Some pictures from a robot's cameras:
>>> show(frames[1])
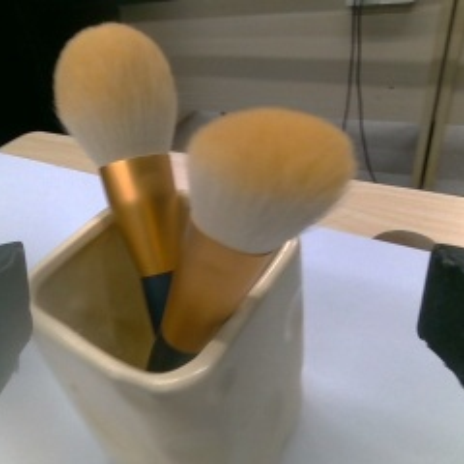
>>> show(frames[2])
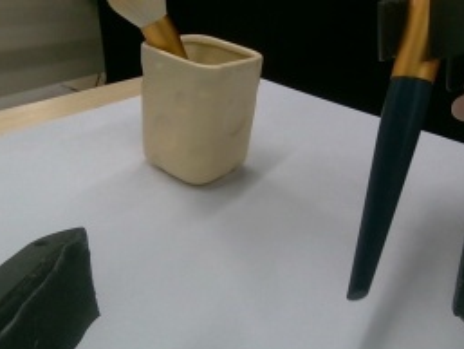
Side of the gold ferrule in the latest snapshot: left.
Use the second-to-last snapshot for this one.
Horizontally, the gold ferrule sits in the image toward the left.
